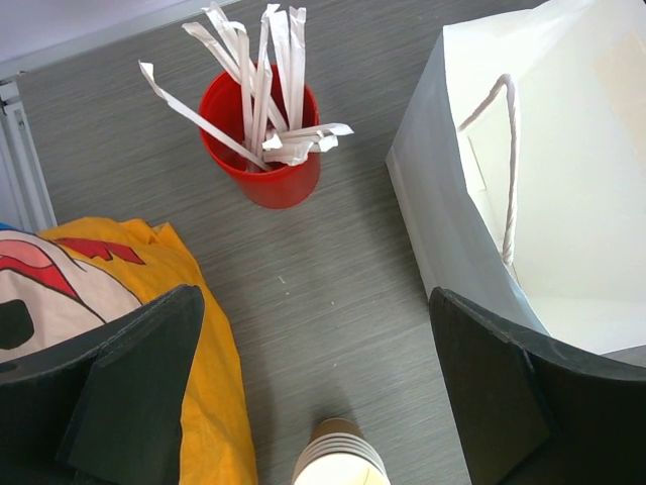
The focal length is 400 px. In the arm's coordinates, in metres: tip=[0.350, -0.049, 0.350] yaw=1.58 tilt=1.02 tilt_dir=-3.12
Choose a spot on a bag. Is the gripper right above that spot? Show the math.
Bag: at (579, 204)
Going straight down, the gripper lands at: (325, 299)
Offset right in the image ~ 0.220 m
Offset up in the image ~ 0.078 m
Image right, in the arm's axes = (cos(yaw), sin(yaw)) = (cos(1.58), sin(1.58)) = (-0.009, 1.000)
Image up, in the arm's axes = (-sin(yaw), cos(yaw)) = (-1.000, -0.009)
Move = offset right * image right + offset up * image up = 0.220 * (-0.009, 1.000) + 0.078 * (-1.000, -0.009) = (-0.080, 0.219) m
Target = tip + move = (0.350, -0.049) + (-0.080, 0.219) = (0.270, 0.170) m
Distance to move = sqrt((-0.080)**2 + 0.219**2) = 0.233 m
Lined up (within 0.02 m)? 0.233 >= 0.02, so no
